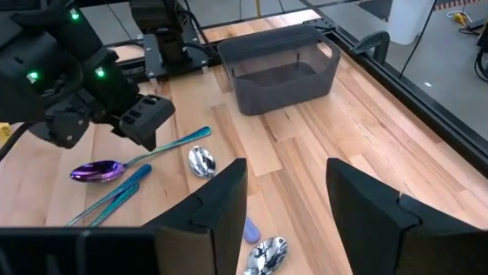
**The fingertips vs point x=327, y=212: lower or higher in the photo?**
higher

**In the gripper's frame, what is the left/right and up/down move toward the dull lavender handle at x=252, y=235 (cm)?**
left: 2.6, down: 19.0

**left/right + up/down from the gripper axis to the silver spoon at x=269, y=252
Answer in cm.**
left: 0.6, down: 18.7

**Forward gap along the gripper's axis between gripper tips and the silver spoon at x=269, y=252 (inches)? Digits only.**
5.5

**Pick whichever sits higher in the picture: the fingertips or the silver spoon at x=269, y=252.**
the fingertips

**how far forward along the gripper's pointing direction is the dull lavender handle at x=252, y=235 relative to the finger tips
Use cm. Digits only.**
16.9

